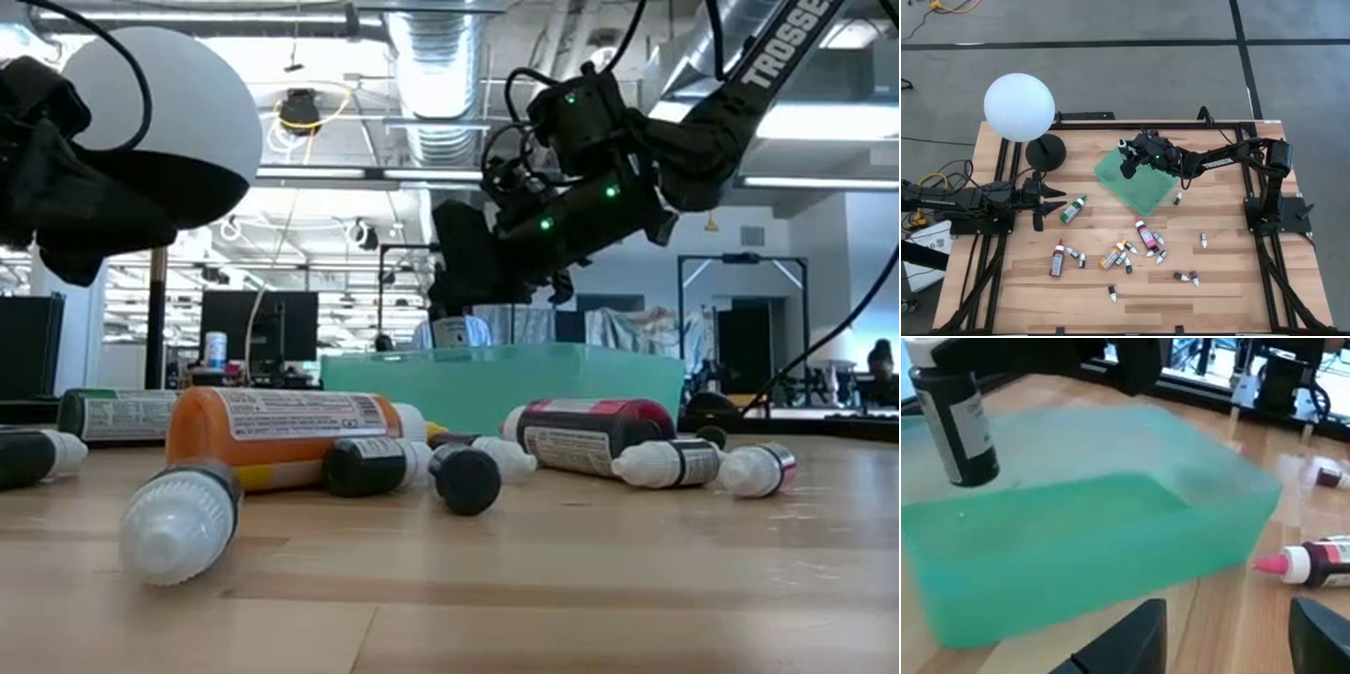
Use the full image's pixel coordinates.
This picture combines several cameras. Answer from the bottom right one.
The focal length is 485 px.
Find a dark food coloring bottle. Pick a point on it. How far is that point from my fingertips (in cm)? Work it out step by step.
Where the fingertips would meet: at (1232, 622), depth ≈ 11.0 cm
Dark food coloring bottle: at (953, 403), depth ≈ 28.0 cm
Ahead = object depth - fingertip depth = 28.0 - 11.0 = 17.0 cm
Right of the fingertips ≈ -14.6 cm
Down from the fingertips ≈ -9.8 cm
Total distance = sqrt(ahead^2 + right^2 + down^2) = sqrt(17.0^2 + (-14.6)^2 + (-9.8)^2) = 24.5 cm
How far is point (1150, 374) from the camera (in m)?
0.274
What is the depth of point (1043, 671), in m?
0.265
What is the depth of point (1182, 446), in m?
0.446
